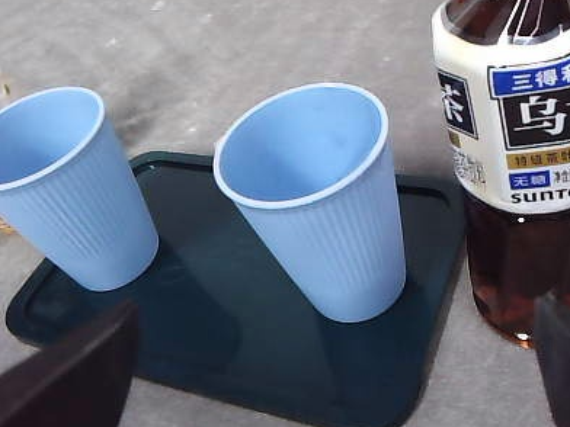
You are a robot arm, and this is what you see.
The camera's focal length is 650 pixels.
Looking through the camera, which side of the cup does the bottle seen at (525, 38) sit on, right or left?
A: right
B: left
=> A
Suppose a caption reads 'the cup appears on the right side of the bottle seen at (525, 38)'. Is the caption in error?
A: yes
B: no
=> A
